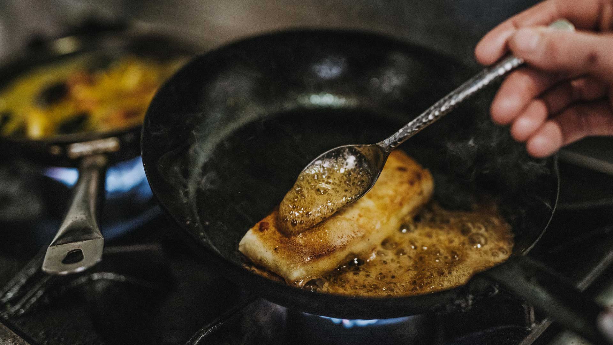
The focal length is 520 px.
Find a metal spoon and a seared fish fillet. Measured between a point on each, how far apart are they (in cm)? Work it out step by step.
Metal spoon: at (369, 159), depth ~ 32.6 cm
Seared fish fillet: at (341, 226), depth ~ 30.6 cm
Difference in the image plane ~ 4.4 cm
Depth difference = 32.6 - 30.6 = 2.0 cm
Distance = sqrt(difference in the image plane**2 + depth difference**2) = sqrt(4.4**2 + 2.0**2) = 4.8 cm
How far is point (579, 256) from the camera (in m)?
0.333
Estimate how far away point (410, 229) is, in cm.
33.4
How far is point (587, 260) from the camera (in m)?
0.327
